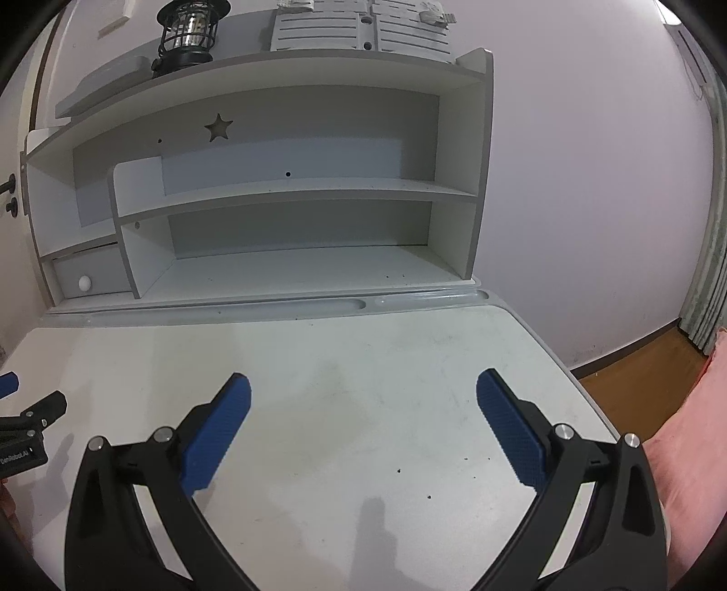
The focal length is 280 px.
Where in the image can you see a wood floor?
[636,377]

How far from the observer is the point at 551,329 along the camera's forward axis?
776 mm

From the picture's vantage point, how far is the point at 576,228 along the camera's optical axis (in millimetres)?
594

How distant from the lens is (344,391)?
0.687ft

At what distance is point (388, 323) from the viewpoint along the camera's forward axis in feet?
0.959

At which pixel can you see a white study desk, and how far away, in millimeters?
(317, 363), 236 millimeters

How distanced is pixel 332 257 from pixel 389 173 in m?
0.170

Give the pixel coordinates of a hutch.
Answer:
[272, 191]

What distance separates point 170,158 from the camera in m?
0.343

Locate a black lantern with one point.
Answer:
(188, 30)

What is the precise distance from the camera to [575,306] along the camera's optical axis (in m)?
0.748

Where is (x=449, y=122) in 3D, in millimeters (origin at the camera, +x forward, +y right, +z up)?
(361, 131, 276)

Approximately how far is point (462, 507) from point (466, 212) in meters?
0.347

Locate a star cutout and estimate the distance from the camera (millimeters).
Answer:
(218, 127), 340 millimeters

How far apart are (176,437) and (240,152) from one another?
43.9 cm

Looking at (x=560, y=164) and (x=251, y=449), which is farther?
(x=560, y=164)

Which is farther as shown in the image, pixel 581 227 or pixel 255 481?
pixel 581 227

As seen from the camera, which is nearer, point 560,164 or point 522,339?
point 522,339

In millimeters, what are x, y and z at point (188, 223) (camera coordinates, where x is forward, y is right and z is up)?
(410, -313, 132)

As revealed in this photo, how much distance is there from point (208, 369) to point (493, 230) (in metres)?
0.583

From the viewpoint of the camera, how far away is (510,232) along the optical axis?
0.566 m

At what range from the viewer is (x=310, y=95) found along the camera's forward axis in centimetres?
34.6
